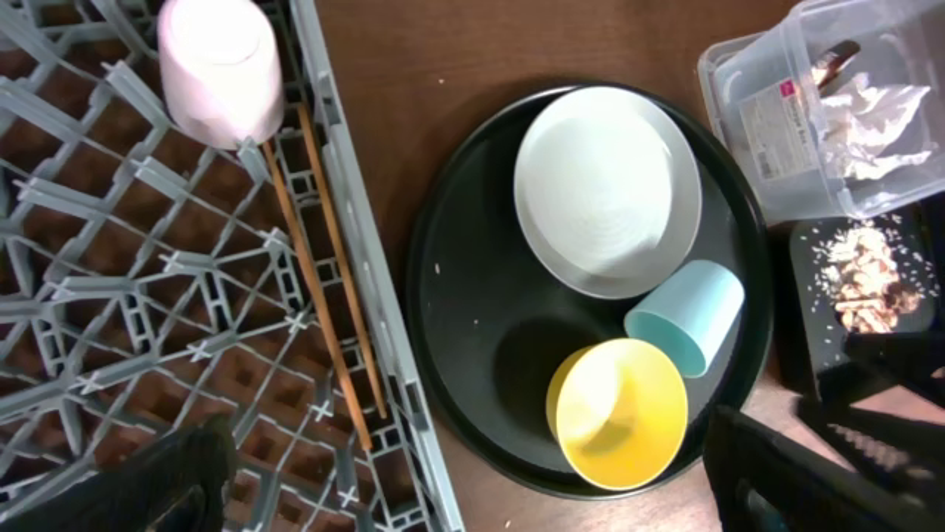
Relative to the gripper, which way, right or left in the camera view, is the blue cup's sideways misalignment? right
If you faced the camera, which of your ears, left or right, would be nearer to the blue cup? left
